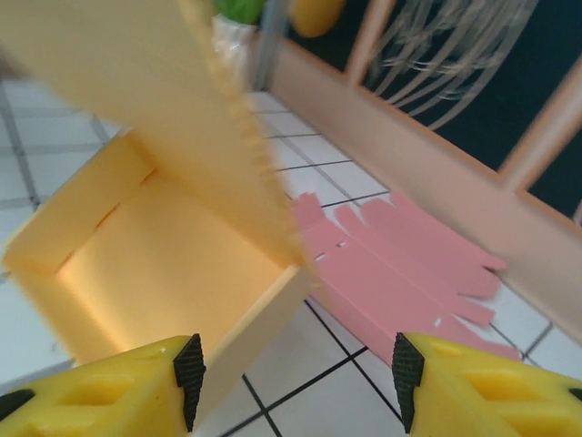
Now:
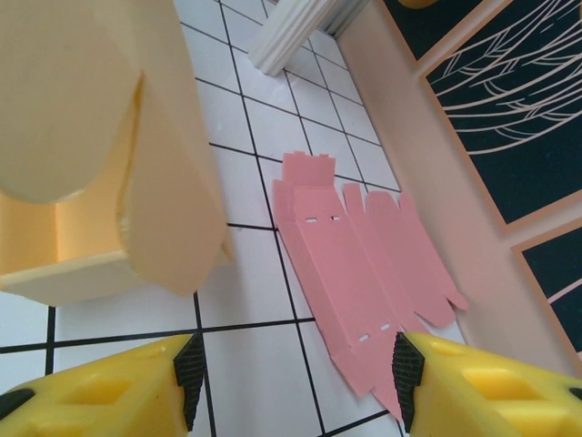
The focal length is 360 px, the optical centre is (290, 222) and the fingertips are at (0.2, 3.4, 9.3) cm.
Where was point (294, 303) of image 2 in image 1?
[341, 342]
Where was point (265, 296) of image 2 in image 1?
[313, 346]
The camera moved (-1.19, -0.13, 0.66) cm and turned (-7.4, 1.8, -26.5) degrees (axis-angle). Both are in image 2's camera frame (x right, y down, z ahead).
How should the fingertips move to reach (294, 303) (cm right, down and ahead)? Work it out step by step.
In image 1: (341, 342)
Lens distortion: small
Corrected for the turn = (341, 342) rotated by (7.4, -1.8, 26.5) degrees = (282, 301)
Parallax in x = 282 - 294 = -12 px
Pixels from centre = 282 - 290 = -8 px
Depth = (focal length · move right - pixels from centre · move ahead) / parallax = (360 · (-1.19) - (-8) · 0.66) / (-12) = (-428.4 - (-5.28)) / (-12) = -423.12 / (-12) = 35.3 cm
Right of the camera = (x - centre x) · depth / focal length = (294 - 290) · 35.3 / 360 = 0.4 cm
Down from the camera = (y - centre y) · depth / focal length = (303 - 222) · 35.3 / 360 = 7.9 cm
From the fingertips = (right, down, depth) - fingertips = (0.4, 7.9, 35.3) - (0.2, 3.4, 9.3) = (0.2, 4.5, 26.0) cm
Between the fingers? no
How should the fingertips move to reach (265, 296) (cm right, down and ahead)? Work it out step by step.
In image 1: (313, 346)
Lens distortion: small, but the point shifts too little to triangulate reliably
Depth by eye ≈ 33.9 cm
Right of the camera = (x - centre x) · depth / focal length = (265 - 290) · 33.9 / 360 = -2.4 cm
Down from the camera = (y - centre y) · depth / focal length = (296 - 222) · 33.9 / 360 = 7.0 cm
From the fingertips = (right, down, depth) - fingertips = (-2.4, 7.0, 33.9) - (0.2, 3.4, 9.3) = (-2.6, 3.6, 24.6) cm
Between the fingers? no
